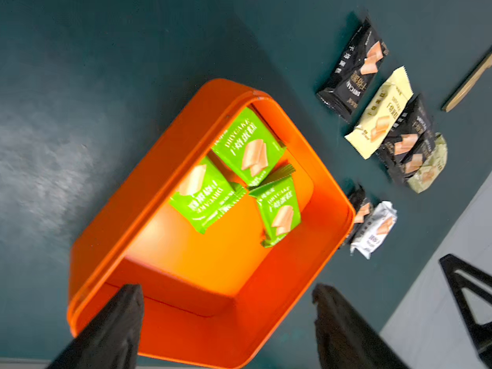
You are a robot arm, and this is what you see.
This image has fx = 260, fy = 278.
<question>If you stood behind the lens, would the green cookie packet at column 276, row 197 be on your right compared to the white packet at column 370, row 237?
A) no
B) yes</question>
<answer>A</answer>
<question>Which edge of the image, right or left, should be trimmed inward to remove the white packet at column 370, row 237 while keeping the green cookie packet at column 276, row 197?
A) right
B) left</question>
<answer>A</answer>
